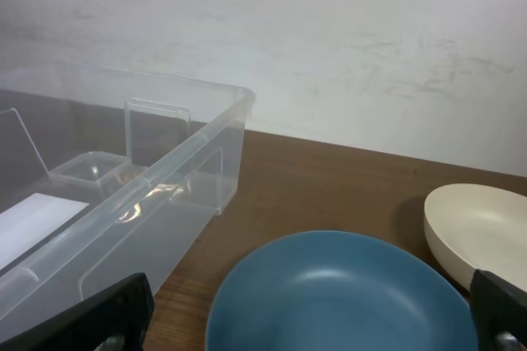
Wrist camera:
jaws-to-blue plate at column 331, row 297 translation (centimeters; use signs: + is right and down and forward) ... [+3, +16, +16]
